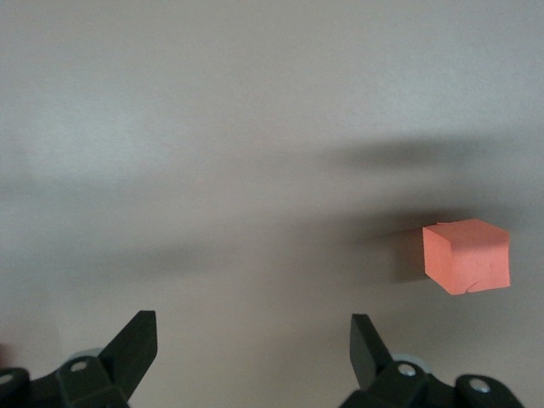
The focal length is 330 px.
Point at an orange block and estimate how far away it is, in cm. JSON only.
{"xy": [465, 251], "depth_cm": 32.4}
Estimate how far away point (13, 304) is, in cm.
39.5
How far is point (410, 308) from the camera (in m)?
0.40
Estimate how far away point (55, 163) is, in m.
0.36
